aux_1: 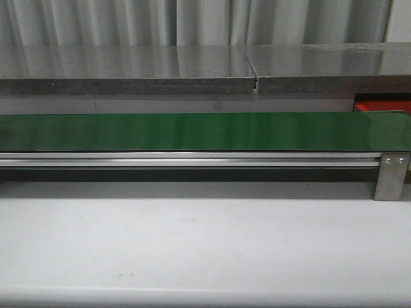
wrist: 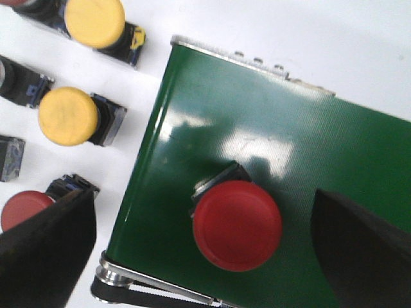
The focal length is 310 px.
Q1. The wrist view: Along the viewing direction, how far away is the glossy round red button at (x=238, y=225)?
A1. roughly 14.2 centimetres

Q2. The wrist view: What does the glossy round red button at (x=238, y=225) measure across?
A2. roughly 4.0 centimetres

